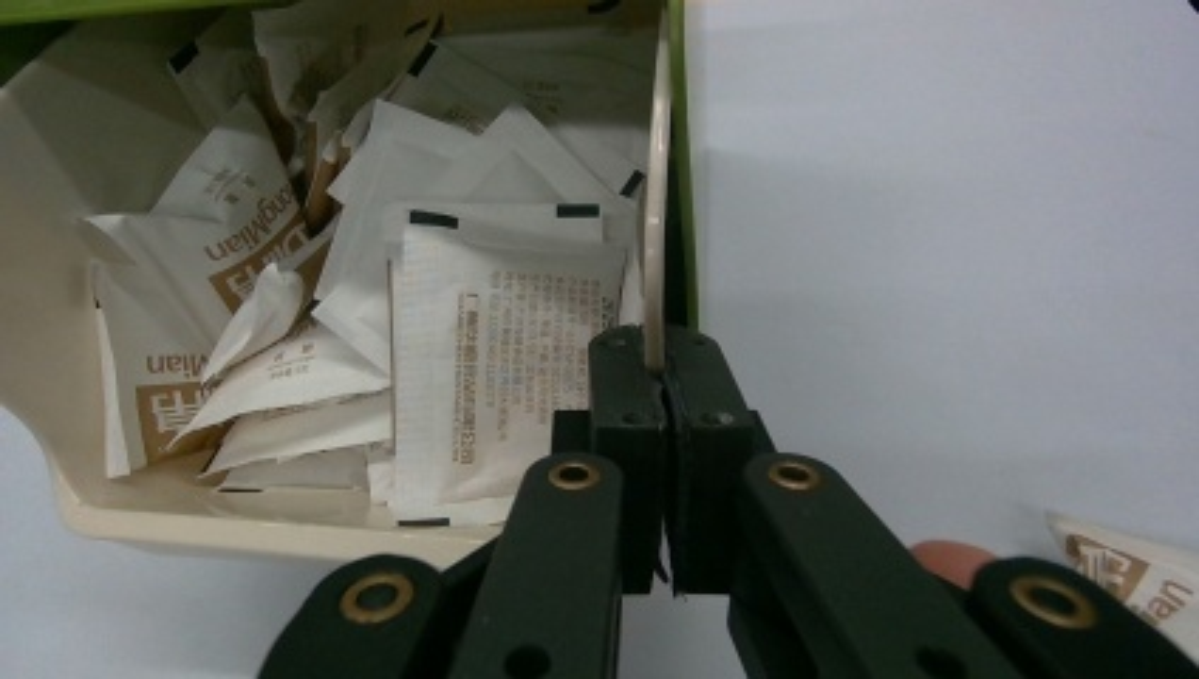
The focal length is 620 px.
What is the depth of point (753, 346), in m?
0.200
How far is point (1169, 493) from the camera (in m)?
0.156
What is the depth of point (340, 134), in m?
0.174
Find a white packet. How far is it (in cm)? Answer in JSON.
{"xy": [151, 349], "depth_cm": 14.1}
